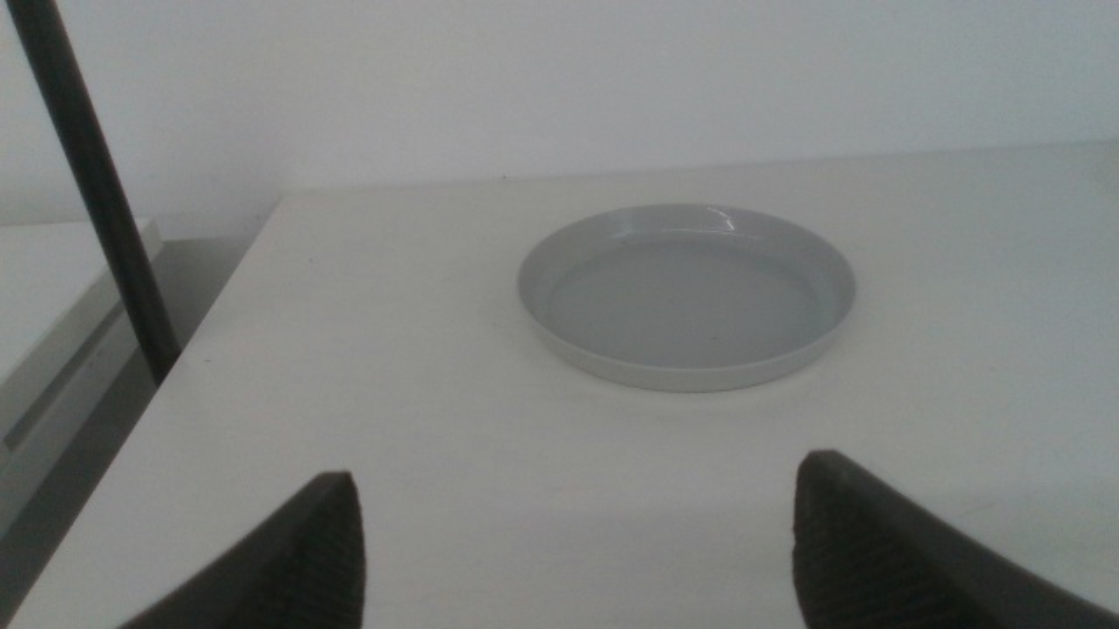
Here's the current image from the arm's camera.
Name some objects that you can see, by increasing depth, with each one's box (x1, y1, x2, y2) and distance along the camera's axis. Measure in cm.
- black pole: [7, 0, 180, 383]; 35.8 cm
- gray round tray: [518, 204, 855, 391]; 46.0 cm

